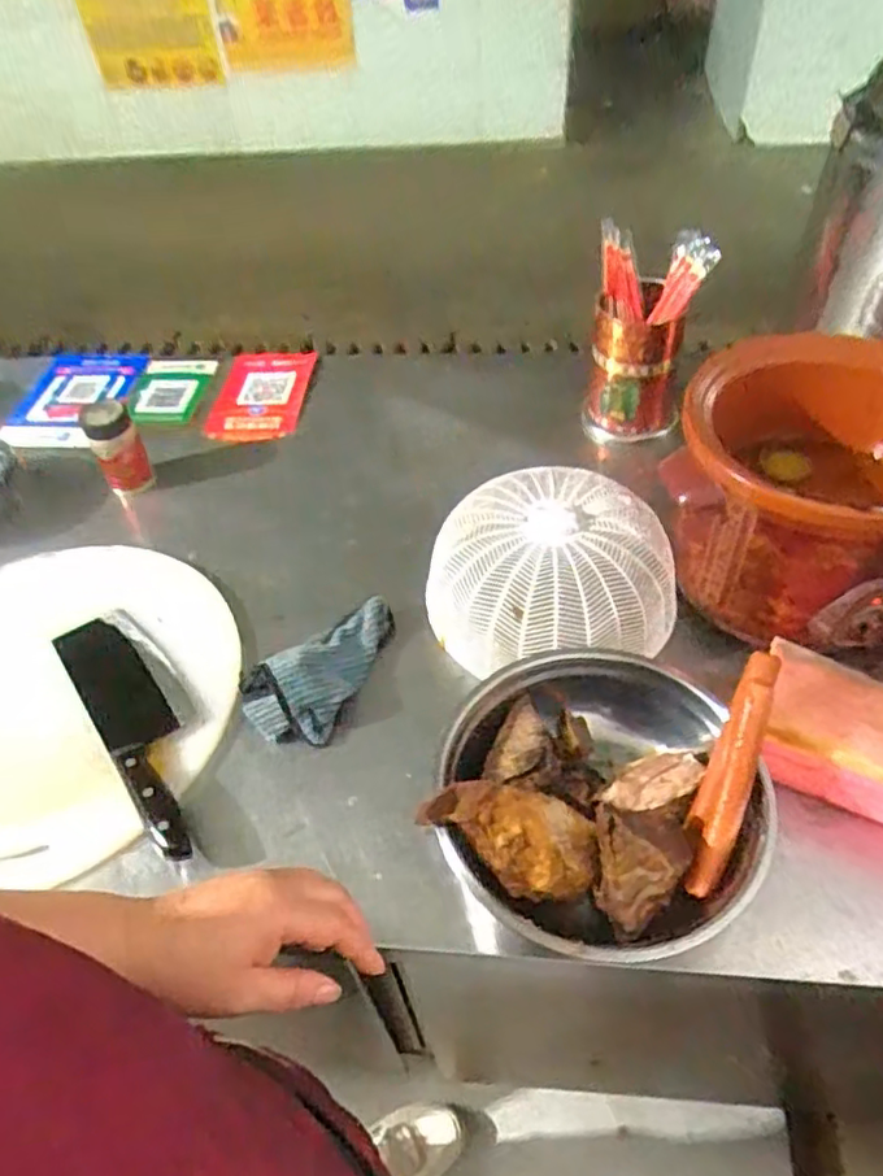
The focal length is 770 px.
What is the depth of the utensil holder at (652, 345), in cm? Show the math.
Edge pixels: (684, 231), (662, 436)
Real size ≈ 24.0 cm
Apparent size = √((684 - 662)² + (436 - 231)²) = 206 px
Distance = focal length · real size / apparent size = 770 · 24.0 / 206 = 89.7 cm
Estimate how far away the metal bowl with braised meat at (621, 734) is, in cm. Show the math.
Edge pixels: (435, 828), (777, 828)
Real size ≈ 26.3 cm
Apparent size = 777 - 435 = 342 px
Distance = focal length · real size / apparent size = 770 · 26.3 / 342 = 59.2 cm
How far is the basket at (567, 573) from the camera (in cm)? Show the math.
Edge pixels: (427, 575), (675, 575)
Real size ≈ 23.7 cm
Apparent size = 675 - 427 = 248 px
Distance = focal length · real size / apparent size = 770 · 23.7 / 248 = 73.6 cm
